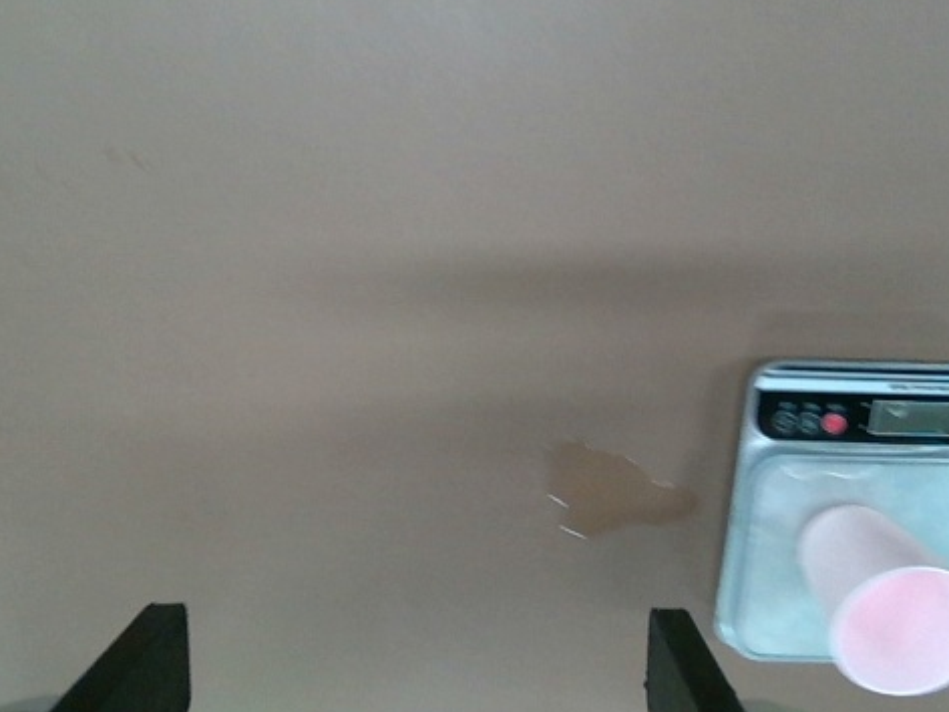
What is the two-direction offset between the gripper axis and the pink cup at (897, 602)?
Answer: right: 22.6cm; down: 9.4cm
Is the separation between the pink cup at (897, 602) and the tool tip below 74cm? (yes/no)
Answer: yes
